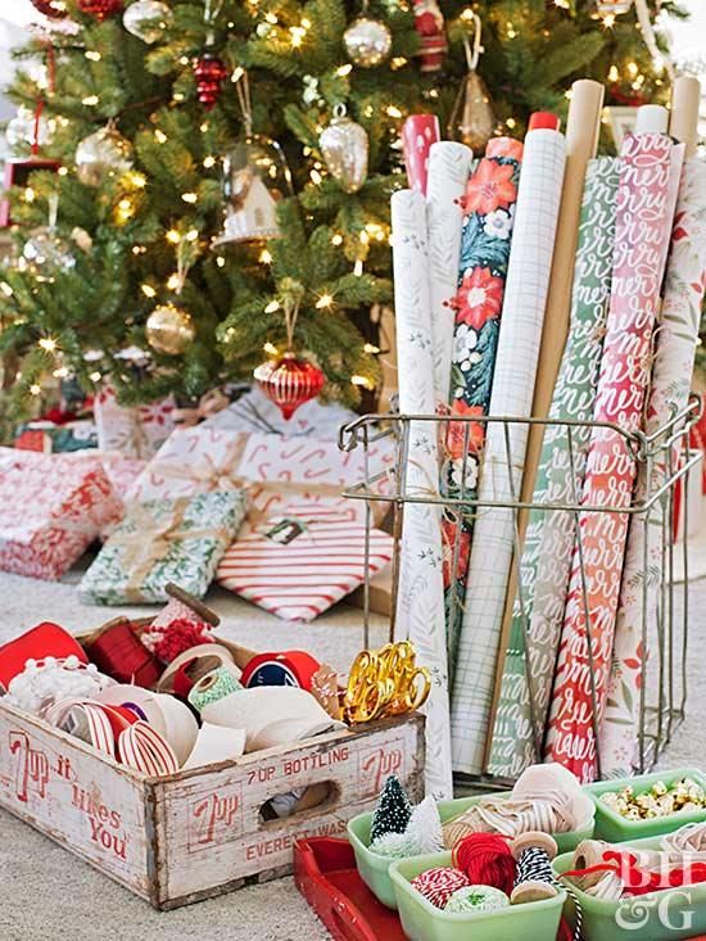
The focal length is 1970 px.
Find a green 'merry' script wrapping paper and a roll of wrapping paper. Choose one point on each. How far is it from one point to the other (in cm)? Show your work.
Green 'merry' script wrapping paper: at (555, 491), depth ~ 217.7 cm
Roll of wrapping paper: at (493, 460), depth ~ 219.1 cm
Gap across the image ~ 7.5 cm
Depth gap = 219.1 - 217.7 = 1.4 cm
Straight-line distance = sqrt(gap across the image**2 + depth gap**2) = sqrt(7.5**2 + 1.4**2) = 7.6 cm
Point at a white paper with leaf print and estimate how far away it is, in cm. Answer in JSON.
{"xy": [422, 483], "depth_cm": 216.8}
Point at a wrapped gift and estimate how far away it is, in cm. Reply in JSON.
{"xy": [302, 557], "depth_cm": 304.8}
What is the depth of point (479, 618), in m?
2.204
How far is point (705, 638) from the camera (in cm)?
279.8
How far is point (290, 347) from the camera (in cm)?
316.3
